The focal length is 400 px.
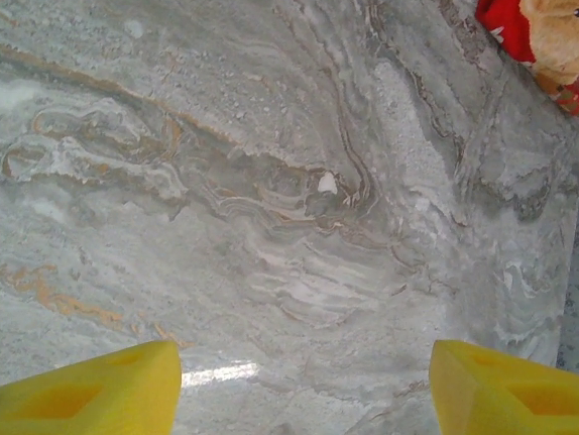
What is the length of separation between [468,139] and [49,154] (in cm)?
41.4

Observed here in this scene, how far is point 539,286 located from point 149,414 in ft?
2.22

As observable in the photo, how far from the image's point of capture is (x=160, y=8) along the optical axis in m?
0.24

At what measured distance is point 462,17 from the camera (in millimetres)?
420

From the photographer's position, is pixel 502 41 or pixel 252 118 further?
pixel 502 41

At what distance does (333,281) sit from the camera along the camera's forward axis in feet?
1.14

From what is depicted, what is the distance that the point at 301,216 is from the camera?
0.32 m

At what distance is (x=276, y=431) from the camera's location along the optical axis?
32.8 cm

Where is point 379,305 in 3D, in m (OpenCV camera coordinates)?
(0.089, 0.086, 0.387)

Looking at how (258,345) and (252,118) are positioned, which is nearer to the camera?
(252,118)

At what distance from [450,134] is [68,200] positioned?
0.37 metres

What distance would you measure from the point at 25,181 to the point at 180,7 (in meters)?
0.14

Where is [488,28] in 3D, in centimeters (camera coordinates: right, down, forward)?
(22.6, -21.4, 43.8)

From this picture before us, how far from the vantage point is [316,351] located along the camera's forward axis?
0.34m

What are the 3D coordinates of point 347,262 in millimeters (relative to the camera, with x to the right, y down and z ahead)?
(52, 41, 355)

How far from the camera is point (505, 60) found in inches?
18.97

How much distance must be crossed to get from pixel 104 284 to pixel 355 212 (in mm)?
211

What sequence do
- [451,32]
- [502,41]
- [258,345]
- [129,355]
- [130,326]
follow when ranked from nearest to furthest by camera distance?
[129,355] → [130,326] → [258,345] → [451,32] → [502,41]

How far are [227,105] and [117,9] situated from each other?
84 mm

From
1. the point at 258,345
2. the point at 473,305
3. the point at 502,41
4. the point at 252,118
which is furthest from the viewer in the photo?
the point at 473,305

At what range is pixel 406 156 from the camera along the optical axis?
387 millimetres

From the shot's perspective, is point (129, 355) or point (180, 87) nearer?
point (129, 355)

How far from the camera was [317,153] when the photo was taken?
0.32 metres
